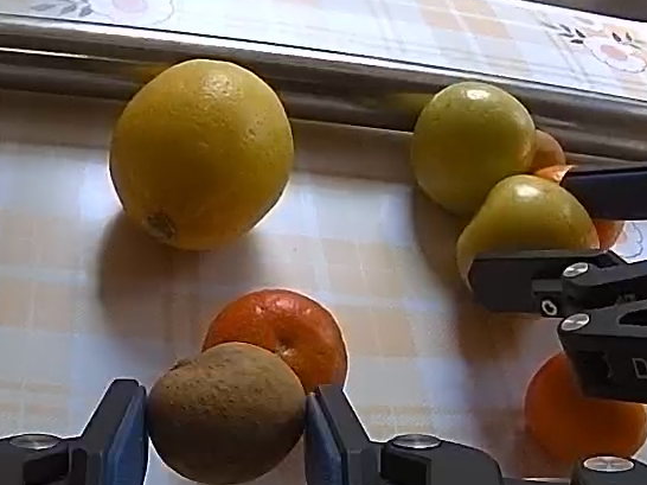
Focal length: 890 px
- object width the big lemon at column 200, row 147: 53 millimeters.
